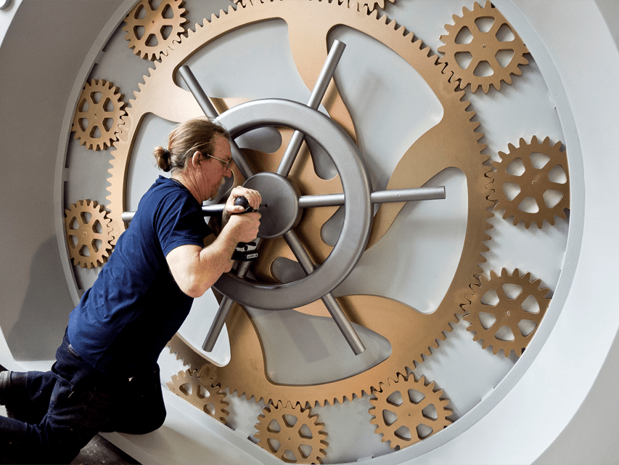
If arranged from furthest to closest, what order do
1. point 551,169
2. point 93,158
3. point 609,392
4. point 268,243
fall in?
point 93,158, point 268,243, point 551,169, point 609,392

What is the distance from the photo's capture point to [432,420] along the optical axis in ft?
3.54

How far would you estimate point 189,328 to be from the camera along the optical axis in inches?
54.7

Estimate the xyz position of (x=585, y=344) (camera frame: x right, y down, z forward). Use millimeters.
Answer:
(550, 222, 859)

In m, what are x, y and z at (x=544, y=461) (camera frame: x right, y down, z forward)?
(0.47, 0.45, 0.85)

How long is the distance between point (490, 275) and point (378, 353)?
355mm

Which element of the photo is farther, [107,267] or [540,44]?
[107,267]

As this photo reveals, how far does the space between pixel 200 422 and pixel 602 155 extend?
131 centimetres

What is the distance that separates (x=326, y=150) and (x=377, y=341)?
1.71ft

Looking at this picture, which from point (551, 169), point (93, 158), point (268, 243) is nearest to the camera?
point (551, 169)

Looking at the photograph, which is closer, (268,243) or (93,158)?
(268,243)

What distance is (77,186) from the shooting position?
1.57m

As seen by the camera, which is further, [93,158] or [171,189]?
[93,158]

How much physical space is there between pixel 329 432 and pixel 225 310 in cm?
45

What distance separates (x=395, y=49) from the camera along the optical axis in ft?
3.36

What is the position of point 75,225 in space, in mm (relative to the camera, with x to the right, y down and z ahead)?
(-861, -25, 1573)

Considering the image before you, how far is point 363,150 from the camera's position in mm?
1100

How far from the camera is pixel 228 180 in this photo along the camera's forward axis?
1226 mm

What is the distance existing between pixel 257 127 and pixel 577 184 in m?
0.77

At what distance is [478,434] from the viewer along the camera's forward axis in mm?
1027

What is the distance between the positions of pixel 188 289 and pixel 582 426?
81 centimetres

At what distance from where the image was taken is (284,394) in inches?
48.1

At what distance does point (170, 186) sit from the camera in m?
1.02
